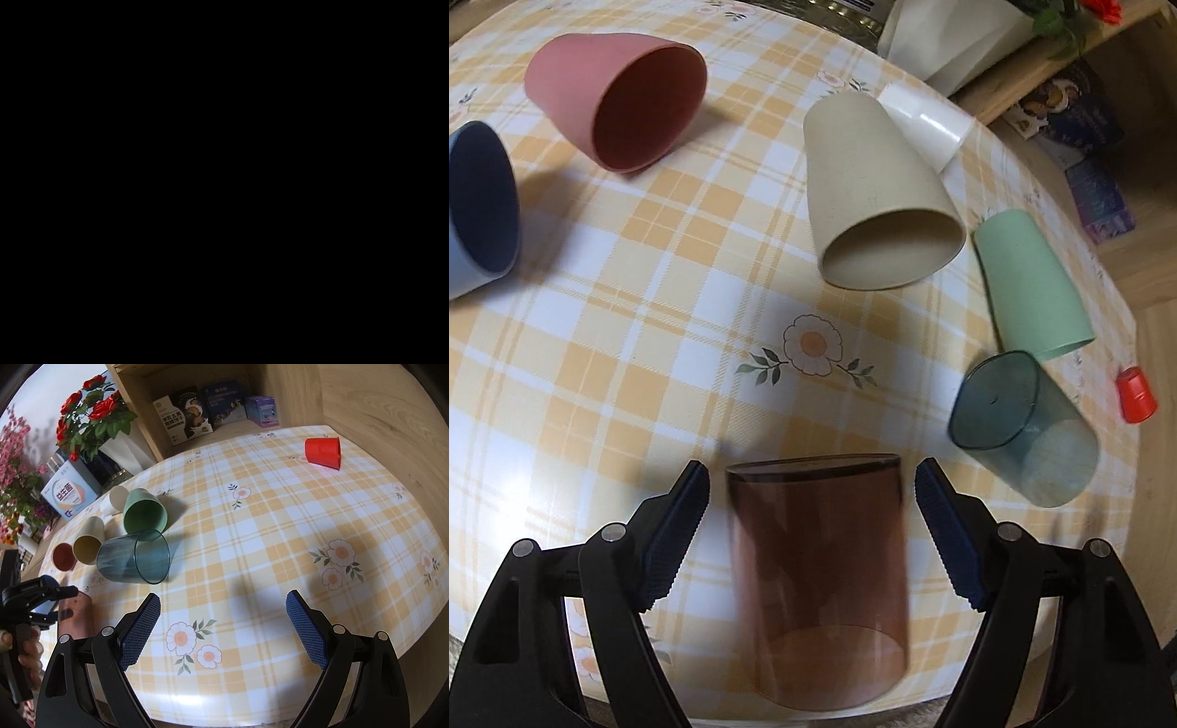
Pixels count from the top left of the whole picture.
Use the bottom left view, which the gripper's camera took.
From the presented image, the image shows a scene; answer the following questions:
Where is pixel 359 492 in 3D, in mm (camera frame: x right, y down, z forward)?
(231, -97, 211)

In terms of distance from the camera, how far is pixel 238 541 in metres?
0.223

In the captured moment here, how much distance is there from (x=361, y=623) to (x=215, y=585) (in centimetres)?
17.3

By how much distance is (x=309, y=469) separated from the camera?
0.270 metres

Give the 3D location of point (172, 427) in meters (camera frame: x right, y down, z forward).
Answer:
(-0.192, -0.475, 0.527)

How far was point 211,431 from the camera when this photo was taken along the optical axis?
572 millimetres

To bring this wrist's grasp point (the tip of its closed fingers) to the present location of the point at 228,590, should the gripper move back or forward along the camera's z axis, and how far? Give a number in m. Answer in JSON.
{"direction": "forward", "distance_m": 0.060}

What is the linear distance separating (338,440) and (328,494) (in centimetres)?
13.2

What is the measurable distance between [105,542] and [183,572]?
0.404ft

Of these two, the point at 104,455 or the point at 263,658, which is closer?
the point at 263,658

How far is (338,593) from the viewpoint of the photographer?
0.490ft

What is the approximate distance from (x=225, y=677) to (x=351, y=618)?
0.459 feet

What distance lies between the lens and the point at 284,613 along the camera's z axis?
0.520ft

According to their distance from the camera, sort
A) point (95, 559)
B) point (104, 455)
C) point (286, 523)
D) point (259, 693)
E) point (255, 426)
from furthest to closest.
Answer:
point (104, 455)
point (255, 426)
point (95, 559)
point (286, 523)
point (259, 693)

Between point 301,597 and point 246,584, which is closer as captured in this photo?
point 301,597

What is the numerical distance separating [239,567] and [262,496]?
0.125 meters

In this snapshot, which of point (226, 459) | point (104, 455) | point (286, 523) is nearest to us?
point (286, 523)

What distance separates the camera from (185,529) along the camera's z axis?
10.31 inches

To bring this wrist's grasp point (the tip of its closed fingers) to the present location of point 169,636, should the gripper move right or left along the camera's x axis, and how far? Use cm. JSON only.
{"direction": "left", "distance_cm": 6.1}

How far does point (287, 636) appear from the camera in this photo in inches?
5.71

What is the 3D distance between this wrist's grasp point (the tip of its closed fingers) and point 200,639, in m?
0.074

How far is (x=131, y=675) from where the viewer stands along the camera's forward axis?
0.505 feet

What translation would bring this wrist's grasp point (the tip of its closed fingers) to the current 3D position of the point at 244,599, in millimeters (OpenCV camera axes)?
(23, 16, 49)

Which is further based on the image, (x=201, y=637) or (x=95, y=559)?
(x=95, y=559)

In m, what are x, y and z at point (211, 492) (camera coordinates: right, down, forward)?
(-0.018, -0.102, 0.297)

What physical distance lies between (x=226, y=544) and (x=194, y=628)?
11.2 cm

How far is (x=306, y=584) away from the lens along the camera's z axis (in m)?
0.167
